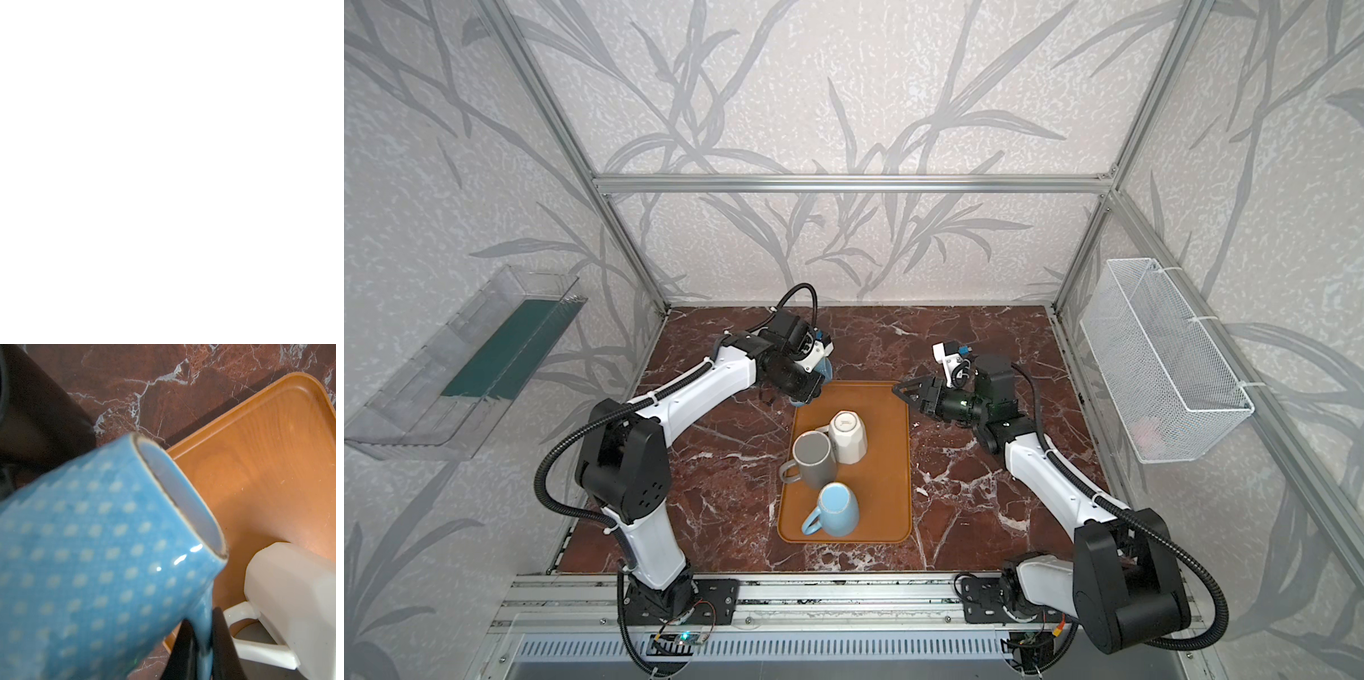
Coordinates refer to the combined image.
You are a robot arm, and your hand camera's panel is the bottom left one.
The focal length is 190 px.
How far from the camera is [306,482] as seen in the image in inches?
7.24

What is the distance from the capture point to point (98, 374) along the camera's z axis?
19.5 cm

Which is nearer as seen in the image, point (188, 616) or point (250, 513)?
point (188, 616)

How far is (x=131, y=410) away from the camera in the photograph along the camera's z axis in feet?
0.639

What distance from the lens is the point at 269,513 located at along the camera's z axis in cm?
18.8

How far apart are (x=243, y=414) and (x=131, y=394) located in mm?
113

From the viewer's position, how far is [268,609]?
139 millimetres

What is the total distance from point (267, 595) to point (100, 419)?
0.214 meters

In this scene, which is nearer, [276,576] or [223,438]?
[276,576]

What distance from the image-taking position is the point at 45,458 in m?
0.145

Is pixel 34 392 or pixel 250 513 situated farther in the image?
pixel 250 513

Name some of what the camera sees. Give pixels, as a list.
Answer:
- dotted mug [76,561]

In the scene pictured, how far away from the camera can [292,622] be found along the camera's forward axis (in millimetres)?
110

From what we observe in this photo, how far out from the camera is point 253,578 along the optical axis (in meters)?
0.172

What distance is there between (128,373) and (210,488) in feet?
0.429

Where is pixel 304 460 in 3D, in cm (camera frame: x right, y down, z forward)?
(15.0, -5.4, 18.3)

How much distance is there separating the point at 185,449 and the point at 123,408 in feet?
0.227

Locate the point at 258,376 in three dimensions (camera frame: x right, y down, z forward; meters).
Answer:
(0.096, -0.135, 0.185)
